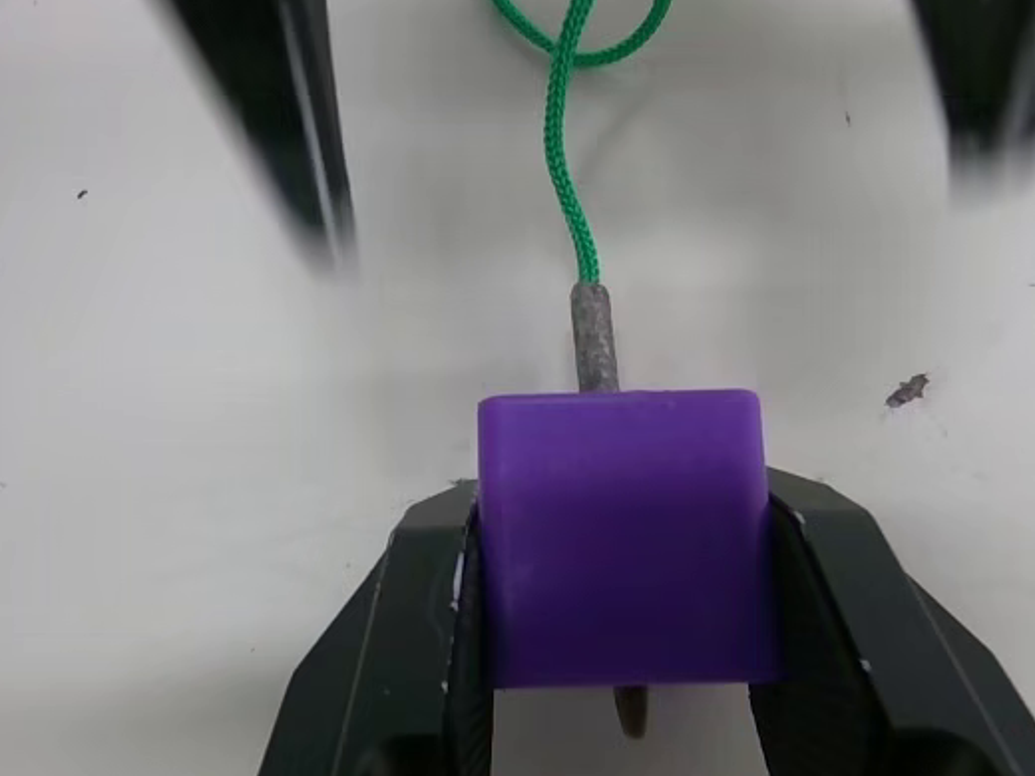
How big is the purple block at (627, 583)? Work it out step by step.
Physical span ≈ 2.9 cm
Endpoints: (622, 392), (630, 686)
Span in pixels = sqrt((630 - 622)^2 + (686 - 392)^2) = 294 px
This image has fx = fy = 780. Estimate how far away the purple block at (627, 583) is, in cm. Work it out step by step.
Depth = focal length * physical span / span in pixels = 780 * 2.9 / 294 = 7.7 cm
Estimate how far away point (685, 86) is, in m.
0.12
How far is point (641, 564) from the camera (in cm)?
7.5
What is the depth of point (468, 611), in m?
0.07
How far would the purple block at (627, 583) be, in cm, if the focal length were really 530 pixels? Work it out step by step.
Depth = focal length * physical span / span in pixels = 530 * 2.9 / 294 = 5.2 cm
